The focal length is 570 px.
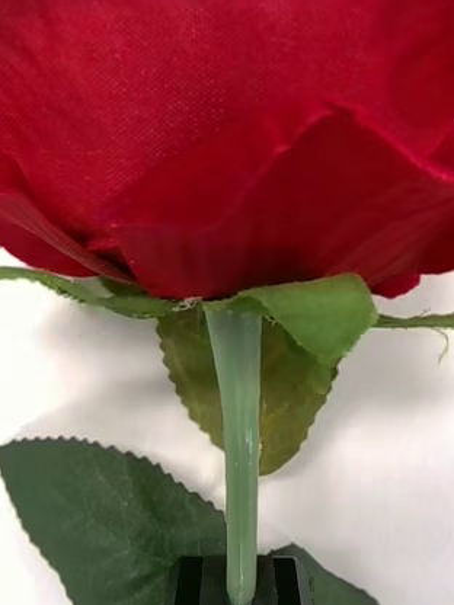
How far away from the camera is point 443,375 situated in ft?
0.45

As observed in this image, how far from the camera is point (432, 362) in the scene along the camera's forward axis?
13.7 cm

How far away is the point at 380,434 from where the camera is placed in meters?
0.14

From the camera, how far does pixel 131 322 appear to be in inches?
5.12

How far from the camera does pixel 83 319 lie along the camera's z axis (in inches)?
5.09

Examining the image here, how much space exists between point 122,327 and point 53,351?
0.64 inches

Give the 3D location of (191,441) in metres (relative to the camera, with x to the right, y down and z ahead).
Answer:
(-0.008, 0.032, 0.131)

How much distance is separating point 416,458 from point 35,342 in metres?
0.09

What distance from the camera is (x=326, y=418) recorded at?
0.13 meters

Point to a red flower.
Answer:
[216,41]

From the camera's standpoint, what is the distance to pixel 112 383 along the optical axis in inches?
5.09

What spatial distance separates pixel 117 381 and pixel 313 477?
0.05m

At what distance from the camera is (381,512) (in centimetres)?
13.4

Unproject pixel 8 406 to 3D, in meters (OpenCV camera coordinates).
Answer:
(-0.048, 0.023, 0.127)
